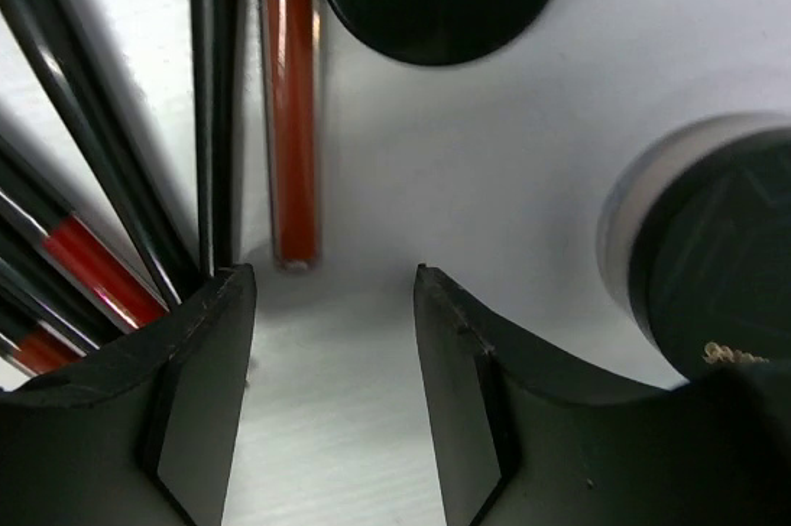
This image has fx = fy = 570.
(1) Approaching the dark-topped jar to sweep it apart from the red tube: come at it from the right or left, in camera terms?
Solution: left
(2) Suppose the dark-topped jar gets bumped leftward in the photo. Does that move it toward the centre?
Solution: yes
